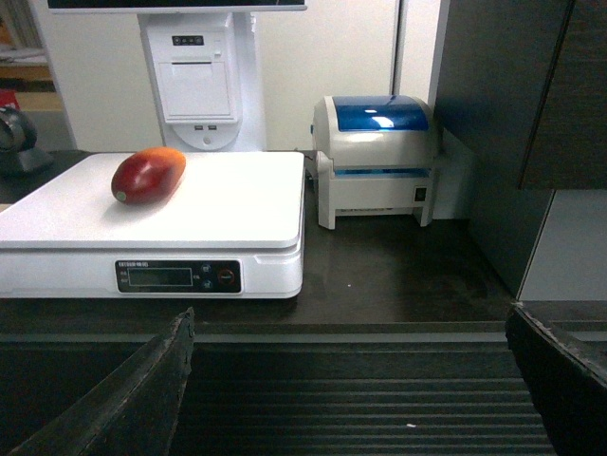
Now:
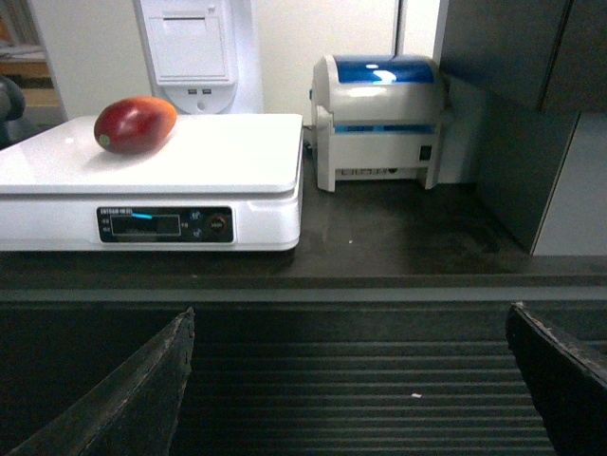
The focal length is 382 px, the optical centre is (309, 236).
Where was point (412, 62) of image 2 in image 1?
[407, 106]
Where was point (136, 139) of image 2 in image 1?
[149, 192]
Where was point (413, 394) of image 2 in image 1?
[408, 424]
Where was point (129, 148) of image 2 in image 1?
[143, 201]
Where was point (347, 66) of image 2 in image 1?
[346, 111]
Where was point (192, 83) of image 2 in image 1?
[198, 121]
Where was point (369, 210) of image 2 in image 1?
[367, 249]
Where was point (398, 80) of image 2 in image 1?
[395, 127]
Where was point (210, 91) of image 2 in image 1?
[215, 127]
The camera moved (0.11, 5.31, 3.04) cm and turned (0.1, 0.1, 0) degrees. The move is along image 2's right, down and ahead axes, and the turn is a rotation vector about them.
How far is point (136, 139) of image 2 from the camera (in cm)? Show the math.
In image 1: (149, 192)
Lens distortion: small
Corrected for the turn = (149, 192) rotated by (-0.1, -0.1, 0) degrees = (148, 193)
Disparity in y = 193 - 139 = 54 px
Pixels from centre = 193 - 236 = -43 px
Depth = (focal length × move down - pixels from centre × move ahead) / disparity = (382 × 5.31 - (-43) × 3.04) / 54 = (2028.42 - (-130.72)) / 54 = 2159.14 / 54 = 40.0 cm
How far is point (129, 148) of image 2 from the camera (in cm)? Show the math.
In image 1: (143, 201)
Lens distortion: small
Corrected for the turn = (143, 201) rotated by (-0.1, -0.1, 0) degrees = (142, 202)
Disparity in y = 202 - 148 = 54 px
Pixels from centre = 202 - 236 = -34 px
Depth = (focal length × move down - pixels from centre × move ahead) / disparity = (382 × 5.31 - (-34) × 3.04) / 54 = (2028.42 - (-103.36)) / 54 = 2131.78 / 54 = 39.5 cm
